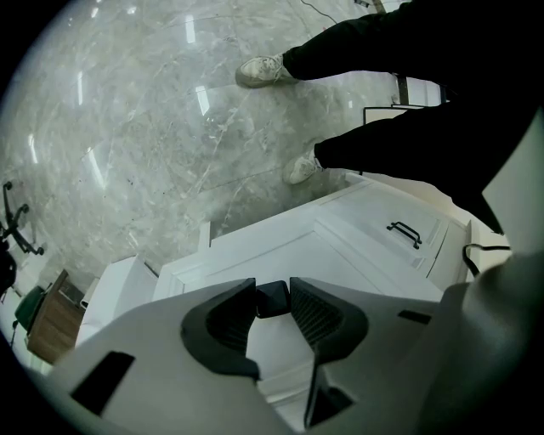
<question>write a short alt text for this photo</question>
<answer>a fisheye view from a gripper over a shiny grey floor, with a white cabinet and the legs of someone in dark trousers.</answer>
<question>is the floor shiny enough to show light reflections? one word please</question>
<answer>yes</answer>
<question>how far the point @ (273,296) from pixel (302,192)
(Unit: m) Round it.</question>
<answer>0.70 m</answer>
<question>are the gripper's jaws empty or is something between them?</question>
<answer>there's a small dark block-like object between the jaws.</answer>
